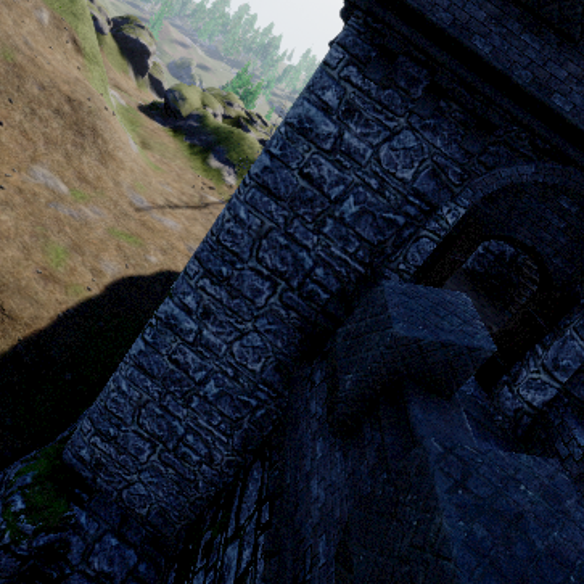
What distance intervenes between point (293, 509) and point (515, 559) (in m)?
4.05

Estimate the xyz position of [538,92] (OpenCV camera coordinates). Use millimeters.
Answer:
(3710, -3005, 7222)

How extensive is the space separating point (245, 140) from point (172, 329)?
35376 mm

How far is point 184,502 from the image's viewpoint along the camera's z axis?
12701 millimetres

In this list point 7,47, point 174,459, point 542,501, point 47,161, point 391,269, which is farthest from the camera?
point 7,47

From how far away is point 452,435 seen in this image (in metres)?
6.40

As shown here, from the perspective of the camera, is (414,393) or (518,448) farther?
(518,448)

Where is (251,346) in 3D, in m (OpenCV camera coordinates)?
(-0.79, 1.02, 10.74)

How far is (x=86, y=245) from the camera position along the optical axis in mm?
22813

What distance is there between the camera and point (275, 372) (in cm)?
1082

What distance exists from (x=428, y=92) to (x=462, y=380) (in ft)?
14.9

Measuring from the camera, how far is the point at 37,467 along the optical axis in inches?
504

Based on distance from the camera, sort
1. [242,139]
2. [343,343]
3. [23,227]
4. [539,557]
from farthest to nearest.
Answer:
[242,139] → [23,227] → [343,343] → [539,557]

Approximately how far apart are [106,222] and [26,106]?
7.99 metres

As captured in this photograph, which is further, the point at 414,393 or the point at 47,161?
the point at 47,161

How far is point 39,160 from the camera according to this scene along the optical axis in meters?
25.1

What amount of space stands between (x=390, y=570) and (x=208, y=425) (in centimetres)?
759

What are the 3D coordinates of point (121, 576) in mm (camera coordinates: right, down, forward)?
(-3753, 6160, 12807)

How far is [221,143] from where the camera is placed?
42.5m

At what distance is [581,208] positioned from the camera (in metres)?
9.26

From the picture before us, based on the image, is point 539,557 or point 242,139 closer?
point 539,557

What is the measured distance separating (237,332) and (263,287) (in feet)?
3.80

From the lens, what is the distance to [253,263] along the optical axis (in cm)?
1003
